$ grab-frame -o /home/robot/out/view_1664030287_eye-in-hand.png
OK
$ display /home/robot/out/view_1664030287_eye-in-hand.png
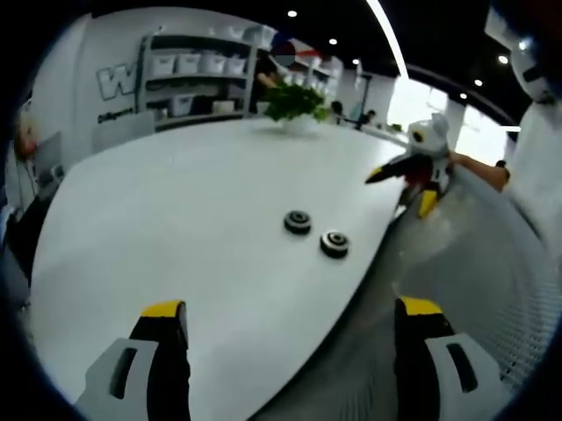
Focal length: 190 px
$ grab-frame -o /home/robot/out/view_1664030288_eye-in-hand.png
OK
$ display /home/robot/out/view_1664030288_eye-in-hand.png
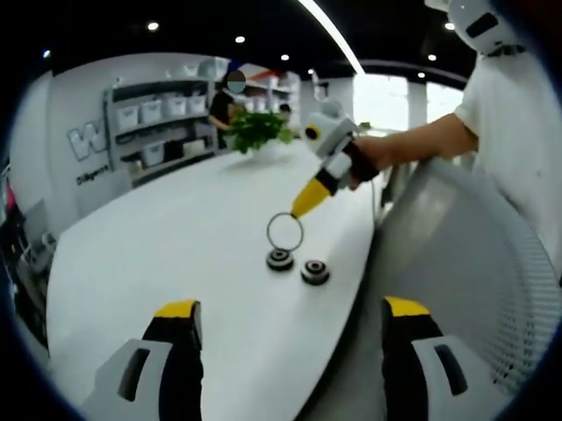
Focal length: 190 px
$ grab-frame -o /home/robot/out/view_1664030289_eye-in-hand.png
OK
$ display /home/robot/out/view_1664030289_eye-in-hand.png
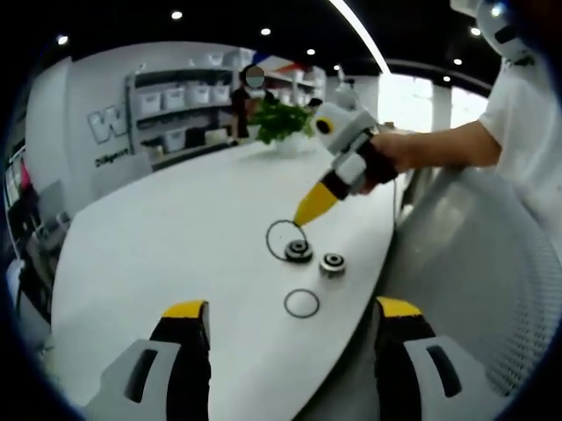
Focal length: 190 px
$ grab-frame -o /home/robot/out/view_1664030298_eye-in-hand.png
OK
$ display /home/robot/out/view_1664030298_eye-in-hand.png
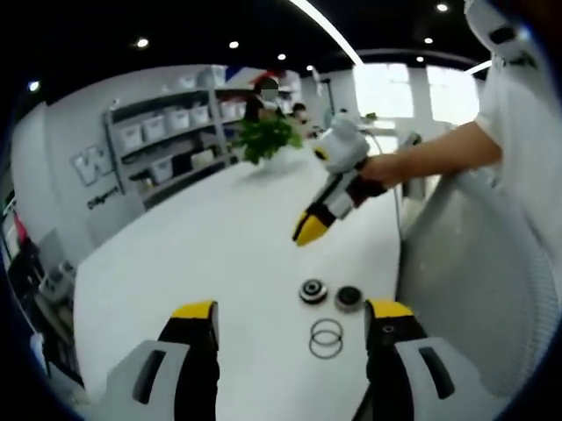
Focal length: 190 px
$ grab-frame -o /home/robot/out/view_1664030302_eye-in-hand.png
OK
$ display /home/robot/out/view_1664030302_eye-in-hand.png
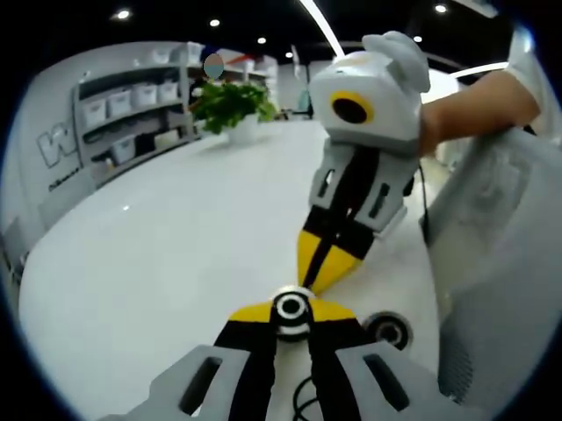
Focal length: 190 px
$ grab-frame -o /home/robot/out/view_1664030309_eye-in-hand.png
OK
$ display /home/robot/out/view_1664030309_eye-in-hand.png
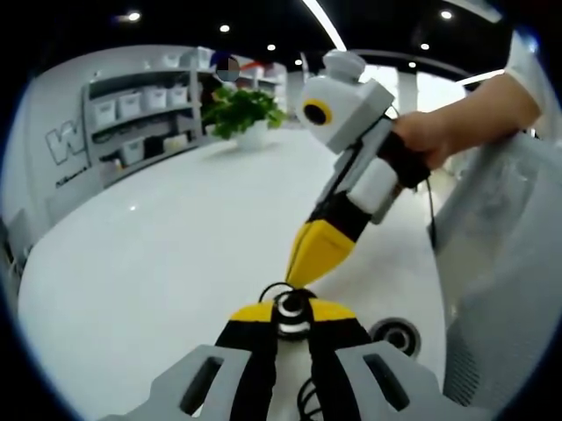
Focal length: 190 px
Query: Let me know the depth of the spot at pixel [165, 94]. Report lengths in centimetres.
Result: roughly 147.2 cm
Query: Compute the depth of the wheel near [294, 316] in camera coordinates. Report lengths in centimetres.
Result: roughly 11.4 cm
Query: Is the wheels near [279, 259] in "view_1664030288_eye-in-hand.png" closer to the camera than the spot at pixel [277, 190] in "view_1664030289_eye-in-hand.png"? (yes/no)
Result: yes
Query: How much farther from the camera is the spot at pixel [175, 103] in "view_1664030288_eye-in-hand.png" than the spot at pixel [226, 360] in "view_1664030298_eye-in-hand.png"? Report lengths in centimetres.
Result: 145.0 cm
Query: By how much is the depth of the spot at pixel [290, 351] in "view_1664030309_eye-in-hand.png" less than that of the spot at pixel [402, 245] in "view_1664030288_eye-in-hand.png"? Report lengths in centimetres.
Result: 15.9 cm
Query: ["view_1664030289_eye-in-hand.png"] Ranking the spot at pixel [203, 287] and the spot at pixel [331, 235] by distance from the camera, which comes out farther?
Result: the spot at pixel [331, 235]
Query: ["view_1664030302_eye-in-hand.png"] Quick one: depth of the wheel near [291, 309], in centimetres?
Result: roughly 12.2 cm
